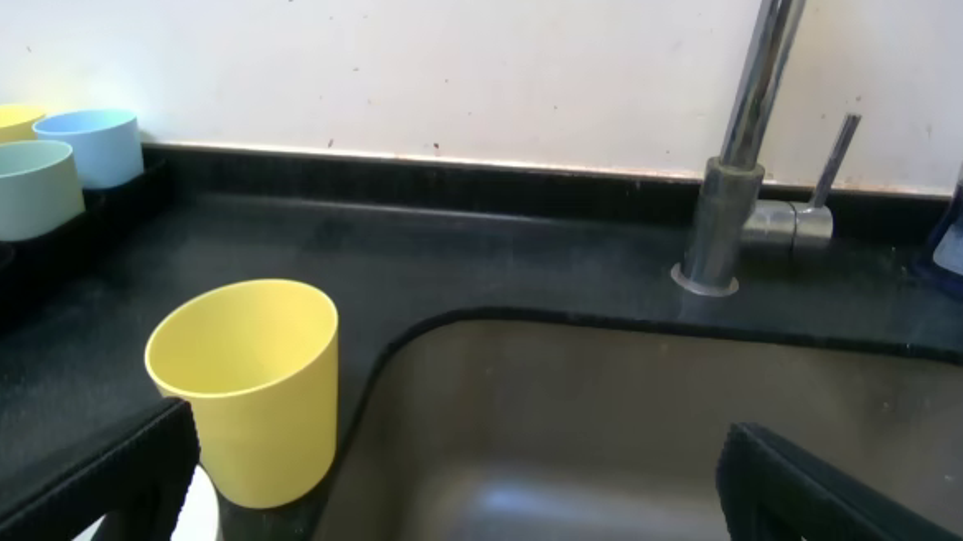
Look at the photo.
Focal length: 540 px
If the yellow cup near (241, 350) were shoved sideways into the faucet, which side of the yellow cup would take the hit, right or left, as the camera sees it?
right
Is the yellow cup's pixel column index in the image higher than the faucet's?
no
